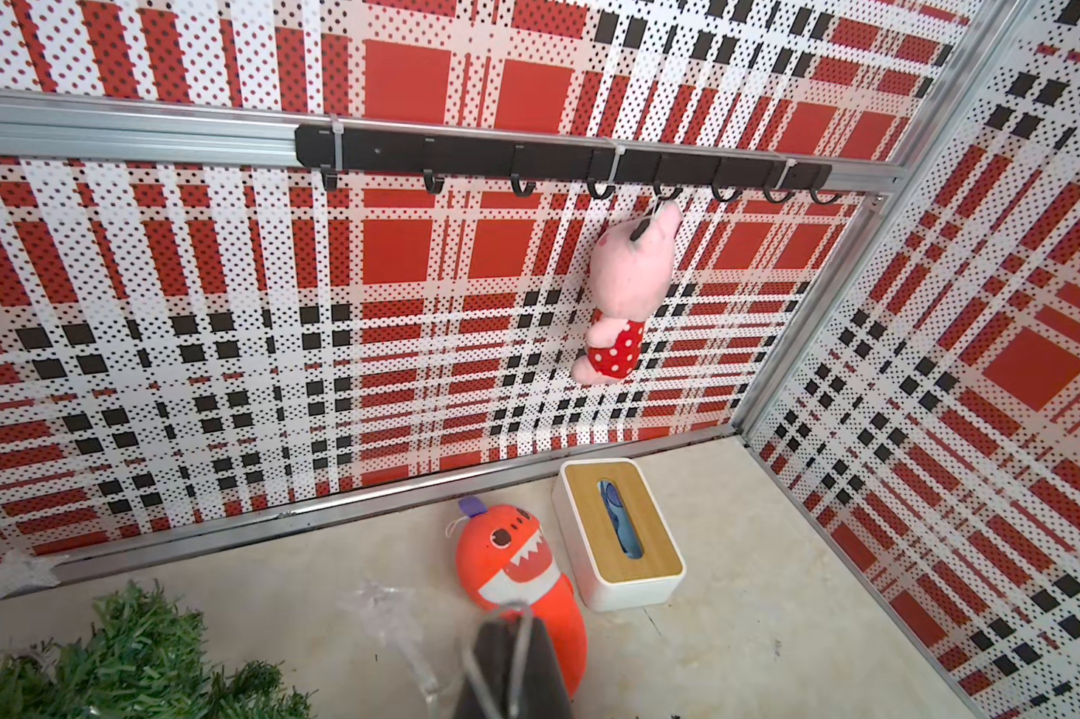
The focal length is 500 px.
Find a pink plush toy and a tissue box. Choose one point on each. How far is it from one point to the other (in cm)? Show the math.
Pink plush toy: at (630, 264), depth ≈ 50.9 cm
Tissue box: at (621, 580), depth ≈ 59.4 cm
Gap in the image plane ≈ 33.7 cm
Depth gap = 59.4 - 50.9 = 8.5 cm
Total distance = √(gap in the image plane² + depth gap²) = √(33.7² + 8.5²) = 34.8 cm
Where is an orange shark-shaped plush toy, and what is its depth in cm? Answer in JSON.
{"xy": [508, 568], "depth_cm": 54.7}
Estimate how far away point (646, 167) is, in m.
0.499
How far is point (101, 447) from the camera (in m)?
0.518
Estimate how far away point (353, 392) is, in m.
0.612
